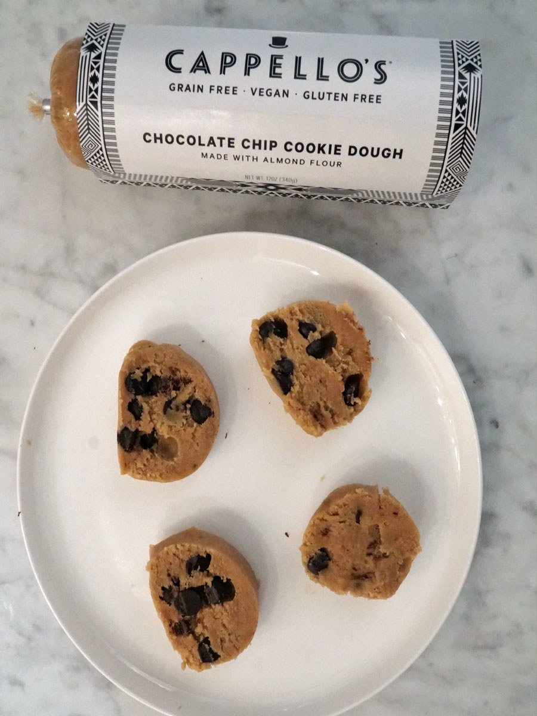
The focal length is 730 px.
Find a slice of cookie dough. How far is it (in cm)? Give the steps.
Location: (203, 597)
Edges: (182, 533), (225, 660)
Span in pixels = √((225 - 182)² + (660 - 533)²) = 134 px
Physical span ≈ 4.7 cm
Distance = focal length × physical span / span in pixels = 730 × 4.7 / 134 = 25.6 cm
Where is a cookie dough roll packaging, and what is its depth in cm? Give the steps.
Location: (269, 111)
Edges: (30, 101), (477, 122)
Span in pixels = √((477 - 30)² + (122 - 101)²) = 447 px
Physical span ≈ 14.5 cm
Distance = focal length × physical span / span in pixels = 730 × 14.5 / 447 = 23.7 cm
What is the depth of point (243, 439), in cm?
26.8
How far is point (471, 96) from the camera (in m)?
0.231
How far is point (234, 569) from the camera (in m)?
0.255
